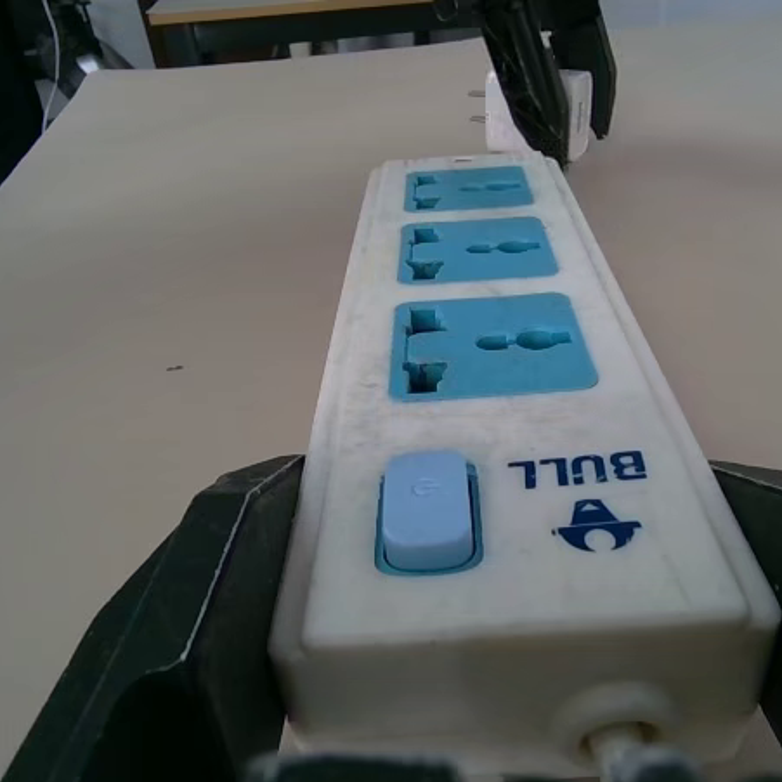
In this image, is the power strip near [521, 573] narrower than 4 cm? Return JSON.
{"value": false}

How broad is the switch near [425, 493], in cm? Return JSON.
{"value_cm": 1.1}

How far into the scene is the power strip near [521, 573], counting from the camera, in cm? Return JSON.
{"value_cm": 7.5}

Find the real distance, not the image one, between the switch near [425, 493] and the power strip near [521, 573]. Measure in cm. Return JSON.
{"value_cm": 1.5}

